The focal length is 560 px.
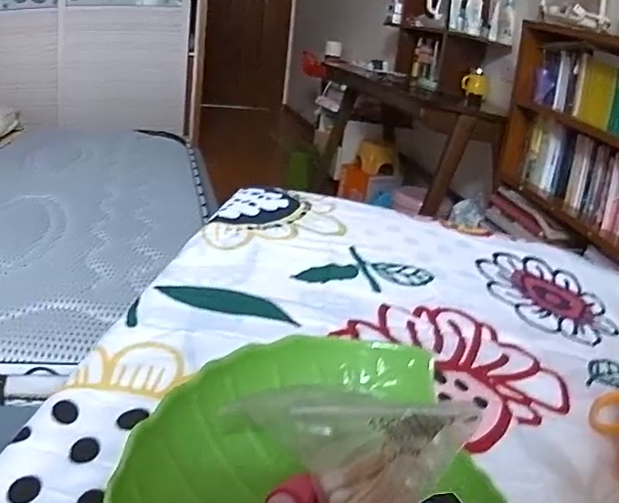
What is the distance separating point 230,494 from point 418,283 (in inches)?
11.46

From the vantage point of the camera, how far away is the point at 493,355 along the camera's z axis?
1.333 feet

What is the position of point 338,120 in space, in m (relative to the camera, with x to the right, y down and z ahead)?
(0.167, -0.678, 2.869)

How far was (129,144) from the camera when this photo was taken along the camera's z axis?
2.090 m

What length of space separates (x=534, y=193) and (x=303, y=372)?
60.15 inches

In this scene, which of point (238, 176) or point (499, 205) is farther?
point (238, 176)

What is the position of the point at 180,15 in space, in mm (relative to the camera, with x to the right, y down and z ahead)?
(-720, -1484, 3211)

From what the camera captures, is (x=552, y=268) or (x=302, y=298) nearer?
(x=302, y=298)

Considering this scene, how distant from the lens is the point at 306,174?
3015mm

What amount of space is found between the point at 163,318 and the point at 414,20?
244.3 cm

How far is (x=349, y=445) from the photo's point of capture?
0.199 m

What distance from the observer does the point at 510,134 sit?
68.10 inches

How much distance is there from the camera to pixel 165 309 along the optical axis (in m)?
0.392

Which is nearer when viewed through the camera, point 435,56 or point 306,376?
point 306,376

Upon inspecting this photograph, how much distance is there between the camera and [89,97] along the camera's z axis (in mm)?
3236

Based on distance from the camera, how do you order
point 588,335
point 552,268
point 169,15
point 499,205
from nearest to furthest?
point 588,335
point 552,268
point 499,205
point 169,15

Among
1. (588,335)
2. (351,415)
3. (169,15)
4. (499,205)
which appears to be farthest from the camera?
(169,15)

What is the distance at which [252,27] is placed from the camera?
5.154m

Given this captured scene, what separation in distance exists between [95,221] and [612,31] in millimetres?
1535

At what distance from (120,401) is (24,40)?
135.51 inches

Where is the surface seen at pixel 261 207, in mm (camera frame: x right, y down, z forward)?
(-51, -47, 607)

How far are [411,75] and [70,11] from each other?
2040mm

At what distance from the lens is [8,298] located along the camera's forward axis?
3.127ft
